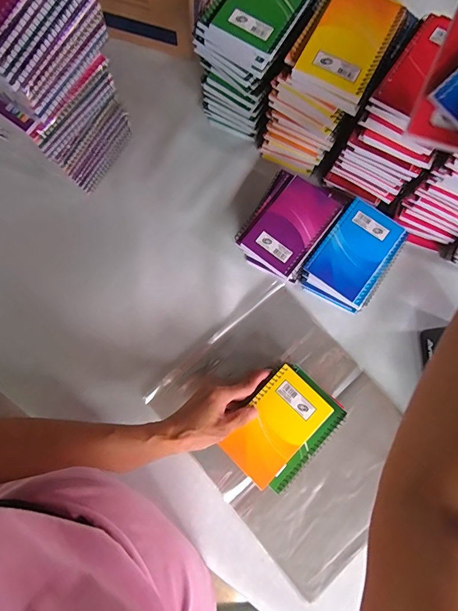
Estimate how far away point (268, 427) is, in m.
0.446
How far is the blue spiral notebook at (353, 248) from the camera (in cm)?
50.5
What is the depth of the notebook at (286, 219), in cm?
50.4
